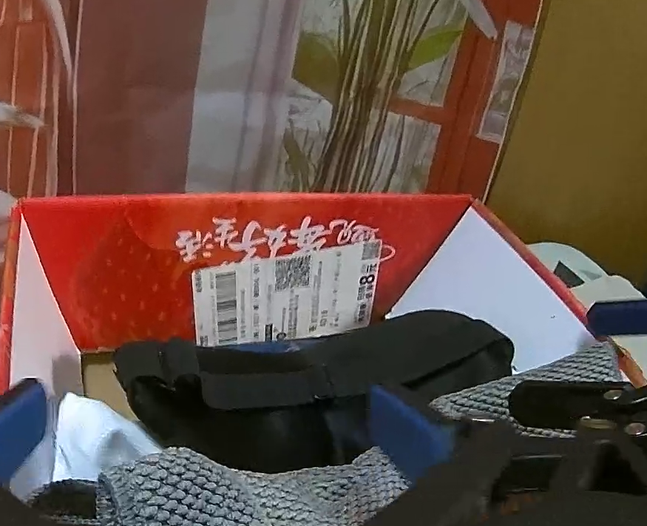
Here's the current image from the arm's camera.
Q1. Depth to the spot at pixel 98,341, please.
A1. 13.1 inches.

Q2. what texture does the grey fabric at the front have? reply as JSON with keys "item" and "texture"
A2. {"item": "grey fabric", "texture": "chunky knit"}

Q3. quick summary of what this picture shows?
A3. An open red box holding a black fabric item, with grey textured fabric in front, dark and blue gripper parts at the edges, and a printed backdrop behind.

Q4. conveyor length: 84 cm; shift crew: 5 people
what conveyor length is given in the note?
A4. 84 cm

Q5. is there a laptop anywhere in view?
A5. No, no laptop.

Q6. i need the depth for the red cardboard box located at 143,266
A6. 12.3 inches.

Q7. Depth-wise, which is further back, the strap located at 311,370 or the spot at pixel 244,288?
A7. The spot at pixel 244,288.

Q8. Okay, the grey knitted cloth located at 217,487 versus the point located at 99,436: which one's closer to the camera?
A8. The grey knitted cloth.

